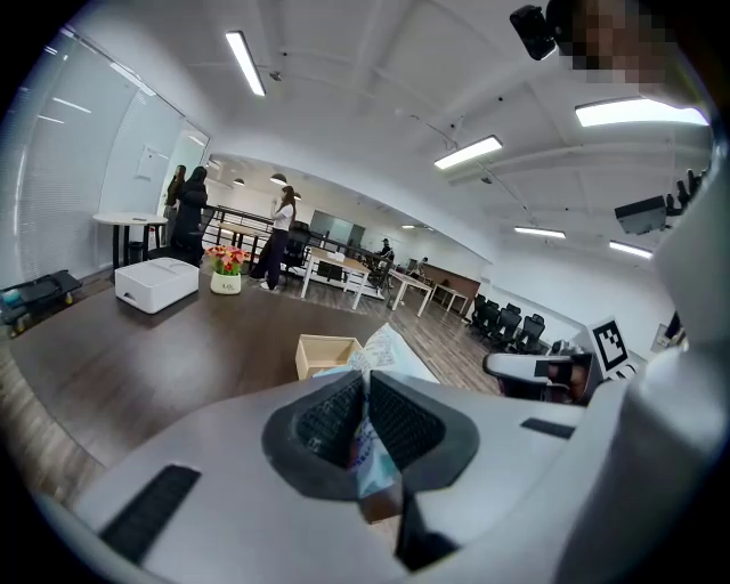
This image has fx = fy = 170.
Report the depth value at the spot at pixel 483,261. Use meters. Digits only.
5.059

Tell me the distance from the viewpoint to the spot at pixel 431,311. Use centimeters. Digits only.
475.5

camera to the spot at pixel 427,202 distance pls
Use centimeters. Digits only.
369.0

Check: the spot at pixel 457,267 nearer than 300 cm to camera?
no

